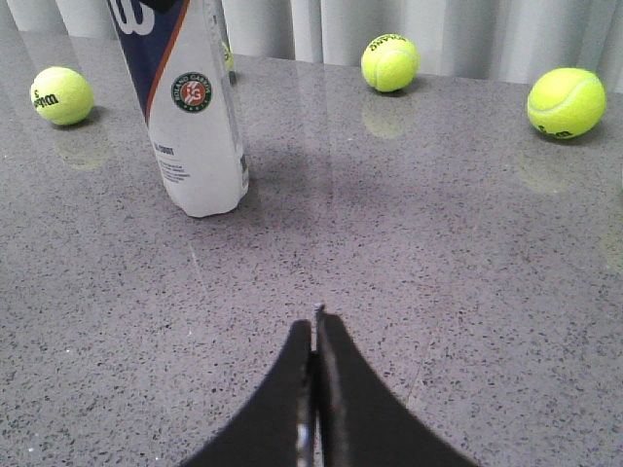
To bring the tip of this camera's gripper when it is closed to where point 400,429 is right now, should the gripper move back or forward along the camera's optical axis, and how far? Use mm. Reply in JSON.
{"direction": "back", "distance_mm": 48}

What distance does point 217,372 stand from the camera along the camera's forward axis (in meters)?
0.296

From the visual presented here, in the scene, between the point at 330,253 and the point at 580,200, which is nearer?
the point at 330,253

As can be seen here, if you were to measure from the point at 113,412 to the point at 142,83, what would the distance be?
0.218 metres

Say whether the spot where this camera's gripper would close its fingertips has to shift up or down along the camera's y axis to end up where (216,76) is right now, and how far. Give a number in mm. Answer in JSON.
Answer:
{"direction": "up", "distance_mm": 139}

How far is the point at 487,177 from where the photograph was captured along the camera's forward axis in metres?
0.441

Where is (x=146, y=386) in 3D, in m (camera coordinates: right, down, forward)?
(-0.098, 0.100, 0.293)

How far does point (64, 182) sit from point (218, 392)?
313mm

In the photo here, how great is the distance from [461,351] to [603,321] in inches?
3.70

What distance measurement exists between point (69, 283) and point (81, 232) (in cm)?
6.6

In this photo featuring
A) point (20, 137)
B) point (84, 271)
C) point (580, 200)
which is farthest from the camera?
point (20, 137)

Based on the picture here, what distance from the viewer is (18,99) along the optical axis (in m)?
0.670

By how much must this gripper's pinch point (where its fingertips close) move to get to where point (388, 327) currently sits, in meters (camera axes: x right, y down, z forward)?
(0.050, 0.037, 0.197)

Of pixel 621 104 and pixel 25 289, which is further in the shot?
pixel 621 104

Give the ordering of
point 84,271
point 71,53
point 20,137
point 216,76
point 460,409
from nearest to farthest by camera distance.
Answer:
point 460,409
point 216,76
point 84,271
point 20,137
point 71,53

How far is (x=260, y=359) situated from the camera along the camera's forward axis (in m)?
0.301

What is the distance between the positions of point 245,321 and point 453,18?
1.532 ft

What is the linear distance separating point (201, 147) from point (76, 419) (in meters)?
0.205

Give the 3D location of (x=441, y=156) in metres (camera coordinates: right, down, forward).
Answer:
(0.132, -0.066, 0.476)

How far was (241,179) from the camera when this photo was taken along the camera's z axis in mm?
419

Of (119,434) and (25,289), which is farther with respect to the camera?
(25,289)

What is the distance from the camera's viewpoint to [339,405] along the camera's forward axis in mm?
77

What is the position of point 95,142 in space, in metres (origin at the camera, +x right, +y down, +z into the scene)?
(-0.243, -0.091, 0.553)

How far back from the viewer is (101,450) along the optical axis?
0.263 m

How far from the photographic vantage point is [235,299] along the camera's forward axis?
13.51 inches

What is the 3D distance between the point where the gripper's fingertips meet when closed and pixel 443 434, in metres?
0.175

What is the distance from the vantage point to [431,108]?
560 mm
